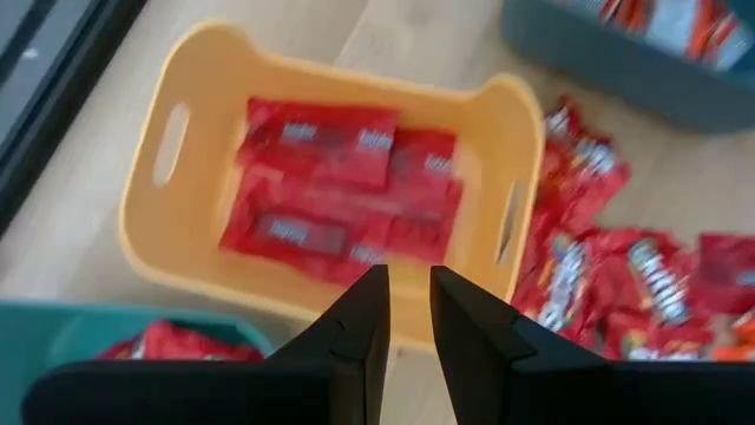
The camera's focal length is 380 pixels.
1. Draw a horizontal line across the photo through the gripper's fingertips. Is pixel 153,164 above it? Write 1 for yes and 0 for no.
1
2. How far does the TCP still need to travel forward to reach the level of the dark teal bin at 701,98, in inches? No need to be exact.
approx. 5 inches
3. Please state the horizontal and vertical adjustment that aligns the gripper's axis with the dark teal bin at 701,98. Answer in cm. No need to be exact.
17 centimetres to the right, 4 centimetres up
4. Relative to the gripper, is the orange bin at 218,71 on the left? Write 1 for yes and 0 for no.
1
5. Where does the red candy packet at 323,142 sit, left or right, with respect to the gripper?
left
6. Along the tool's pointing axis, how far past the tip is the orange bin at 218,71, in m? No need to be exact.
approx. 0.15 metres
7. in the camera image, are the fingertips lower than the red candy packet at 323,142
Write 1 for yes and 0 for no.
1
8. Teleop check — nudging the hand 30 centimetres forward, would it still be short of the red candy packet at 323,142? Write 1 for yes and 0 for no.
0
